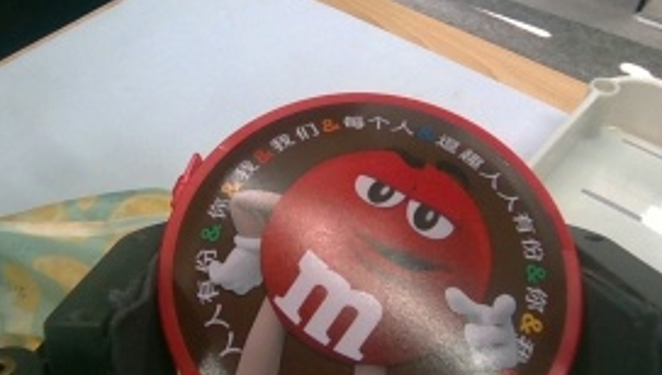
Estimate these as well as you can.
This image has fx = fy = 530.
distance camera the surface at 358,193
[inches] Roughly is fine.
Roughly 3 inches
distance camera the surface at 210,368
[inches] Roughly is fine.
Roughly 3 inches
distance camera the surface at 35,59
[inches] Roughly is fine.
Roughly 17 inches
